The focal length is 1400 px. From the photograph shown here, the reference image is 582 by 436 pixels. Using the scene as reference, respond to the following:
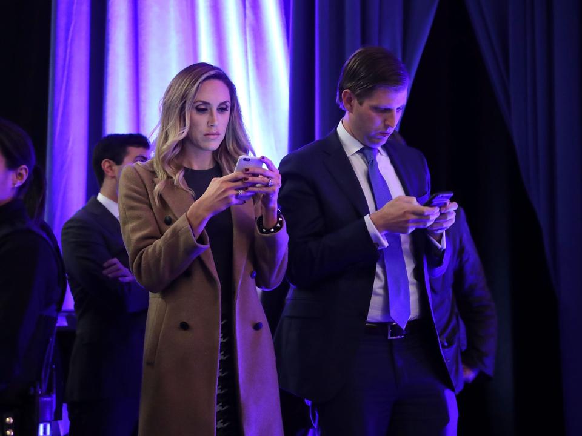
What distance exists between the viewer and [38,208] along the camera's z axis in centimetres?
451

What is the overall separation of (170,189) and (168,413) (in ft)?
2.25

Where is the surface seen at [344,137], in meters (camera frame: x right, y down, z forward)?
(0.18, -0.27, 4.74)

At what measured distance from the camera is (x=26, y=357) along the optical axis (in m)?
3.84

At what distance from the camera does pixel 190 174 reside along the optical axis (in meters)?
4.14

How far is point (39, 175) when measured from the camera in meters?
4.55

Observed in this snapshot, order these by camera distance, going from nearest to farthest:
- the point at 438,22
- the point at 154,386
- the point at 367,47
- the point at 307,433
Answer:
1. the point at 154,386
2. the point at 367,47
3. the point at 307,433
4. the point at 438,22

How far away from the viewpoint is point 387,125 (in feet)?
14.9

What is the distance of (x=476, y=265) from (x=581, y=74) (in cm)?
231

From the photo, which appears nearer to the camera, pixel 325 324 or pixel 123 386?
pixel 325 324

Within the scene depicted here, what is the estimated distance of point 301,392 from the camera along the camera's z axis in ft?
14.0

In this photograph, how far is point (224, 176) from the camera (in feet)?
12.4

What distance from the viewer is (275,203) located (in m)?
3.92

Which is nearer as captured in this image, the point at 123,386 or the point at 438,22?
the point at 123,386

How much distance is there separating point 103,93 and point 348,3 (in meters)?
1.48

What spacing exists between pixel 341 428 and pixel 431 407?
1.16ft

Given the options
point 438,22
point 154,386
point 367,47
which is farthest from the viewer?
point 438,22

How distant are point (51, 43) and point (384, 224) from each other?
4023mm

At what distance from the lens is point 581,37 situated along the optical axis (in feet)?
23.2

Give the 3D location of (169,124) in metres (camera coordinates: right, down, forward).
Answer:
(-0.36, -0.27, 4.10)

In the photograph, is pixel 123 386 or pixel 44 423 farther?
pixel 123 386

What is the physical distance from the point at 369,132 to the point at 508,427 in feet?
9.62

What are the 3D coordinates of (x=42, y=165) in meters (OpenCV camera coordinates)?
(-1.38, -0.29, 7.75)
